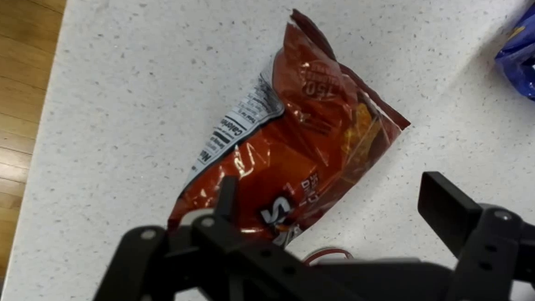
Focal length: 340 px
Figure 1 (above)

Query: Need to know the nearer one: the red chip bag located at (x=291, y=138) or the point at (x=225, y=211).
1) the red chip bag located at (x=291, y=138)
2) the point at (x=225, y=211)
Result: 2)
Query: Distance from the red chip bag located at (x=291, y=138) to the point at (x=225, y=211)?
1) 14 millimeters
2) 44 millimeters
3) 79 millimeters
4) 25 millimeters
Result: 2)
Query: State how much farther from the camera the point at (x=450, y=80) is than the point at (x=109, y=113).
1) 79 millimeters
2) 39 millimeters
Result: 2)
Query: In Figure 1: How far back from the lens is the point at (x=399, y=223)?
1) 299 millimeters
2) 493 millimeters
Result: 1)
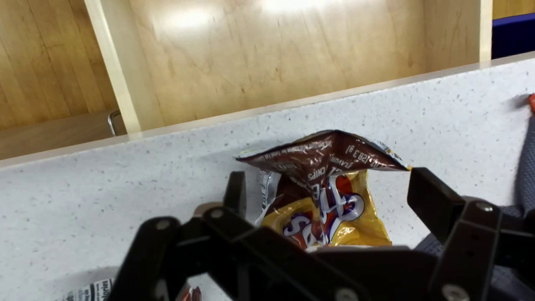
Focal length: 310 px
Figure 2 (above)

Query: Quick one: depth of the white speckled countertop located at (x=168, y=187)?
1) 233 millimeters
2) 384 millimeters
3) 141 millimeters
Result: 1)
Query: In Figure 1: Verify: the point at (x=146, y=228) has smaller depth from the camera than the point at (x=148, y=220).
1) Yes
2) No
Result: 1)
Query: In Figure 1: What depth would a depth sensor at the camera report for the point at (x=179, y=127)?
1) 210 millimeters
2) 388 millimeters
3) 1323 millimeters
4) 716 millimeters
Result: 1)
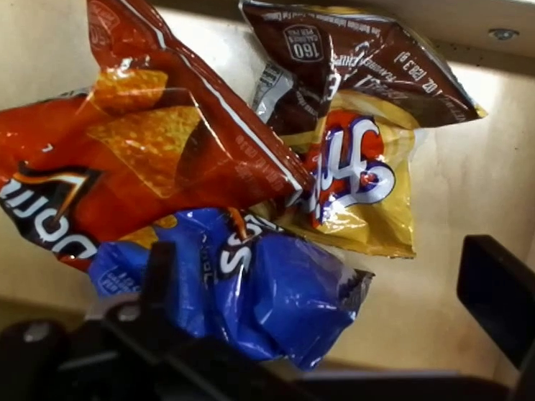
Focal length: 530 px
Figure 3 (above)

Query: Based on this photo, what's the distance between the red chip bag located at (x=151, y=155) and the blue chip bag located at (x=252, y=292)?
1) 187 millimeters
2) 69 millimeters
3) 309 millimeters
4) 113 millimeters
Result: 2)
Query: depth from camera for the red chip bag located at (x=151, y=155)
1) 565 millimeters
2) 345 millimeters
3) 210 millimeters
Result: 3)
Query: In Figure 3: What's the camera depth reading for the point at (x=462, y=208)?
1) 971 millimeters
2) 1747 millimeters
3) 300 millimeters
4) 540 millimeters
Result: 3)
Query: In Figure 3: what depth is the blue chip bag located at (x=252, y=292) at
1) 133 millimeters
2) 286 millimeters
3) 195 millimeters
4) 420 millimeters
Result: 3)
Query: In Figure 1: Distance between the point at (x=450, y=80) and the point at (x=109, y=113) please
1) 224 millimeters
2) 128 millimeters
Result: 1)
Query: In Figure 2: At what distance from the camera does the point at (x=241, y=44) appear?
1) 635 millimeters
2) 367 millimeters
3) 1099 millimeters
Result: 2)
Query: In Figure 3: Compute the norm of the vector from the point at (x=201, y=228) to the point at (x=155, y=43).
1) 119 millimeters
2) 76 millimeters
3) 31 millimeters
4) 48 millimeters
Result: 2)
